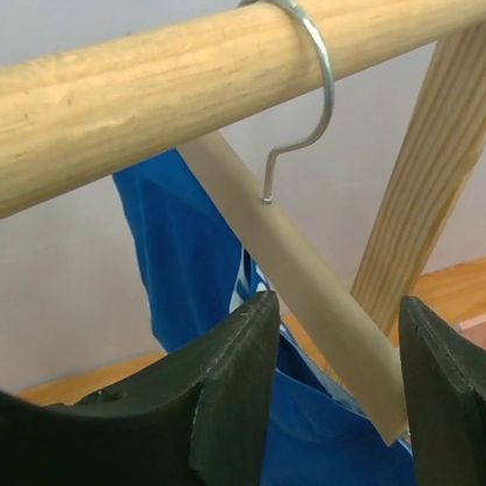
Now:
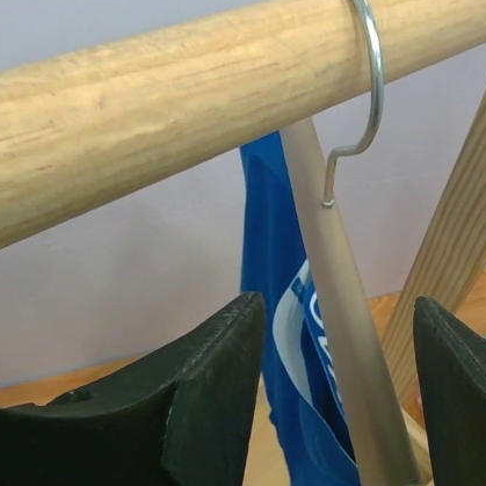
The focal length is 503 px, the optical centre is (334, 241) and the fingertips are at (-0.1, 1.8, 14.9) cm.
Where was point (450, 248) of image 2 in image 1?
[393, 246]
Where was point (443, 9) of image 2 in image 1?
[366, 23]
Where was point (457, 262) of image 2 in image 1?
[401, 259]
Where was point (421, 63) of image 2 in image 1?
[350, 69]
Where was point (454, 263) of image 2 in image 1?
[397, 260]
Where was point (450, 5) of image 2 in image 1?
[372, 19]
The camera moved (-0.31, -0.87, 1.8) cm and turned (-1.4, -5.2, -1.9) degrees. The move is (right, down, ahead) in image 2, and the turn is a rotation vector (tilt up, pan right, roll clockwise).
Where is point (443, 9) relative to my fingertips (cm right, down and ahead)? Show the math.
Match in image 1: (366, 23)
Lens distortion: small
Corrected for the turn = (366, 23) rotated by (1.4, 5.2, 1.9) degrees = (420, 8)
Disparity in x = 420 − 443 = -23 px
Pixels from centre = 420 − 334 = 86 px
Depth = (focal length × move right − pixels from centre × move ahead) / disparity = (503 × (-0.31) − 86 × 1.8) / (-23) = (-155.93 − 154.8) / (-23) = -310.73 / (-23) = 13.5 cm
Right of the camera = (x − centre x) × depth / focal length = (443 − 334) × 13.5 / 503 = 2.9 cm
Down from the camera = (y − centre y) × depth / focal length = (9 − 241) × 13.5 / 503 = -6.2 cm
Offset = (right, down, depth) − fingertips = (2.9, -6.2, 13.5) − (-0.1, 1.8, 14.9) = (3.0, -8.0, -1.4) cm
Between the fingers? no
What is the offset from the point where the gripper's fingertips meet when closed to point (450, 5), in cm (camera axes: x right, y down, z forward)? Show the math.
Match in image 1: (372, 19)
Lens distortion: small
Corrected for the turn = (372, 19) rotated by (1.4, 5.2, 1.9) degrees = (427, 4)
Disparity in x = 427 − 450 = -23 px
Pixels from centre = 427 − 334 = 93 px
Depth = (focal length × move right − pixels from centre × move ahead) / disparity = (503 × (-0.31) − 93 × 1.8) / (-23) = (-155.93 − 167.4) / (-23) = -323.33 / (-23) = 14.1 cm
Right of the camera ≈ 3.3 cm
Down from the camera ≈ -6.7 cm
Offset = (right, down, depth) − fingertips = (3.3, -6.7, 14.1) − (-0.1, 1.8, 14.9) = (3.4, -8.5, -0.8) cm
Between the fingers? no
